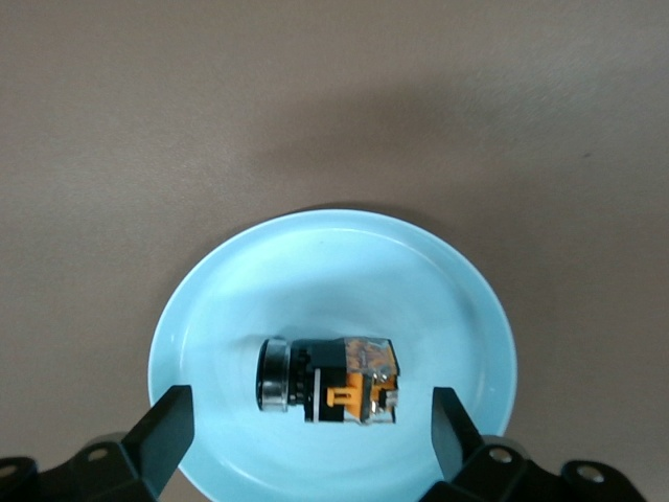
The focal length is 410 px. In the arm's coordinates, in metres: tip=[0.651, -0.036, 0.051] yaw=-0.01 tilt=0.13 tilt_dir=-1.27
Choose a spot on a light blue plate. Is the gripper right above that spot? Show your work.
Light blue plate: at (330, 272)
Going straight down, the gripper lands at: (313, 383)
Gap right in the picture: about 0.010 m
Gap up in the picture: about 0.044 m
Picture right, in the arm's axes = (cos(yaw), sin(yaw)) = (cos(-0.01), sin(-0.01)) = (1.000, -0.010)
Picture up, in the arm's axes = (-sin(yaw), cos(yaw)) = (0.010, 1.000)
Move = gap right * picture right + gap up * picture up = 0.010 * (1.000, -0.010) + 0.044 * (0.010, 1.000) = (0.010, 0.044) m
New position = tip + move = (0.651, -0.036) + (0.010, 0.044) = (0.661, 0.008) m
Distance to move = sqrt(0.010^2 + 0.044^2) = 0.045 m
Lined up (within 0.02 m)? 0.045 >= 0.02, so no
